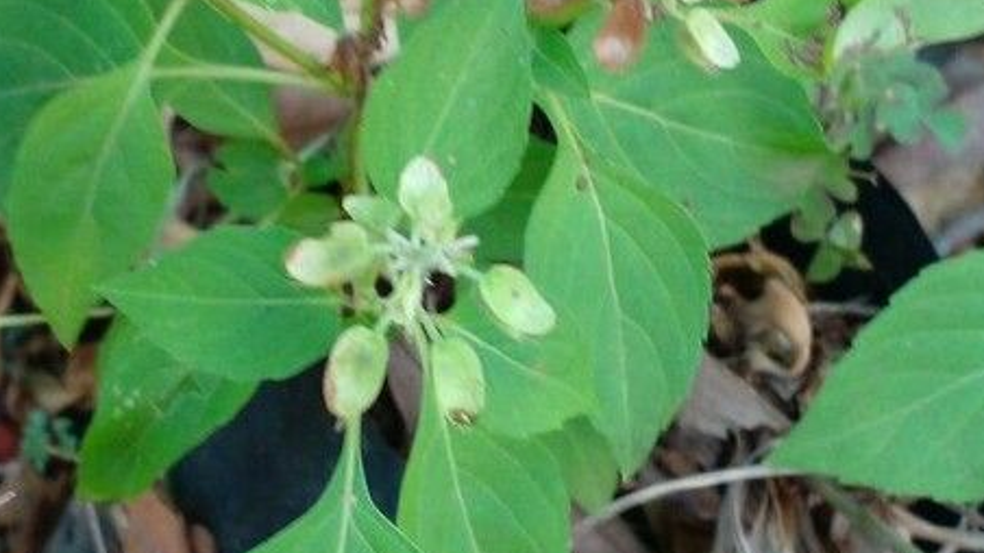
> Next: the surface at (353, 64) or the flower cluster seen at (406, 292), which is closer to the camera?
Between the flower cluster seen at (406, 292) and the surface at (353, 64), the nearer to the camera turns out to be the flower cluster seen at (406, 292).
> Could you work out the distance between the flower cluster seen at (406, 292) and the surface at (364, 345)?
The distance of the flower cluster seen at (406, 292) from the surface at (364, 345) is about 1.0cm.
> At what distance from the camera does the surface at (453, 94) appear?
Relative to the camera, the surface at (453, 94) sits at a depth of 28.6cm.
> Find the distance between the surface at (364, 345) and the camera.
Seen from the camera, the surface at (364, 345) lies at a depth of 26.6cm.
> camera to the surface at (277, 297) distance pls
The z-distance from the camera to the surface at (277, 297) is 28.8cm.
